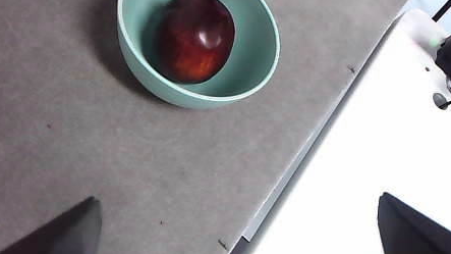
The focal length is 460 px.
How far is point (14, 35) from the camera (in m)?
0.320
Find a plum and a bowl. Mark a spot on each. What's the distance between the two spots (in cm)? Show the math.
Plum: at (194, 37), depth ≈ 31.5 cm
Bowl: at (129, 4), depth ≈ 33.4 cm
Gap across the image ≈ 5.5 cm
Depth gap = 33.4 - 31.5 = 1.9 cm
Straight-line distance = sqrt(gap across the image^2 + depth gap^2) = sqrt(5.5^2 + 1.9^2) = 5.8 cm
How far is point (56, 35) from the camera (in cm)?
33.3
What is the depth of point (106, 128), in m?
0.321
